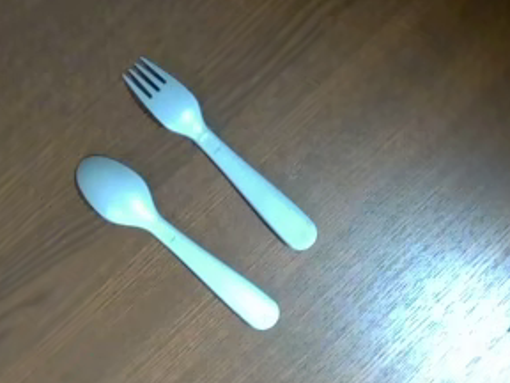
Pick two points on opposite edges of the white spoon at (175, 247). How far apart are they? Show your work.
Real size: about 15.7 cm
Edge pixels: (84, 162), (263, 329)
Size in the image = sqrt((263 - 84)^2 + (329 - 162)^2) = 245 px
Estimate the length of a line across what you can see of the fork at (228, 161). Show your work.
Real size: about 15.8 cm
Edge pixels: (134, 66), (310, 243)
Size in the image = sqrt((310 - 134)^2 + (243 - 66)^2) = 250 px
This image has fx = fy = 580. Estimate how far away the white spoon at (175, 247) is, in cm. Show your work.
Depth = focal length * real size / size in the image = 580 * 15.7 / 245 = 37.2 cm
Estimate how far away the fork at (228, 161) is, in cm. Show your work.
Depth = focal length * real size / size in the image = 580 * 15.8 / 250 = 36.7 cm
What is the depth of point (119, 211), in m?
0.355
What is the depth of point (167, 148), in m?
0.363
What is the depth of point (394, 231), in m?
0.386
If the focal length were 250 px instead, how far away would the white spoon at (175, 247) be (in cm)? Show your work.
Depth = focal length * real size / size in the image = 250 * 15.7 / 245 = 16.0 cm
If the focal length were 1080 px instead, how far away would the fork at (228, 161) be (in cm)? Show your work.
Depth = focal length * real size / size in the image = 1080 * 15.8 / 250 = 68.3 cm
